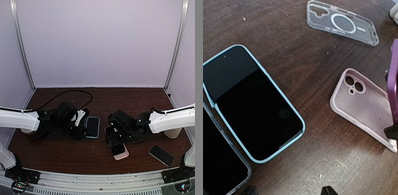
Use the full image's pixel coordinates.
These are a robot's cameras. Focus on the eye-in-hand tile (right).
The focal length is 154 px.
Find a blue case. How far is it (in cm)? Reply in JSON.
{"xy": [252, 103], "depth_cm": 17.7}
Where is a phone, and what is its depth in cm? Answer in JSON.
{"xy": [396, 87], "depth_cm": 9.4}
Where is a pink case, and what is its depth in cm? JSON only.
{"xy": [364, 107], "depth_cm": 21.0}
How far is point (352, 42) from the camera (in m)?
0.244
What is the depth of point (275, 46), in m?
0.214
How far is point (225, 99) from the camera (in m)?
0.173
